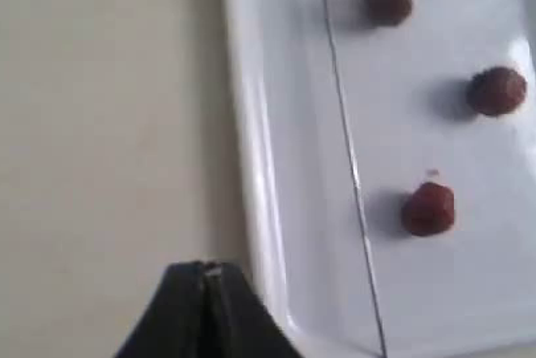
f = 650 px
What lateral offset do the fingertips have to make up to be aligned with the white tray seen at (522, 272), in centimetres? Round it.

16 centimetres to the right.

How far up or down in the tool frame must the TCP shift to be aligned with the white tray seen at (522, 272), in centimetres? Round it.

11 centimetres down.

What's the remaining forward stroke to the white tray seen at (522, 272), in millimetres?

186 millimetres.

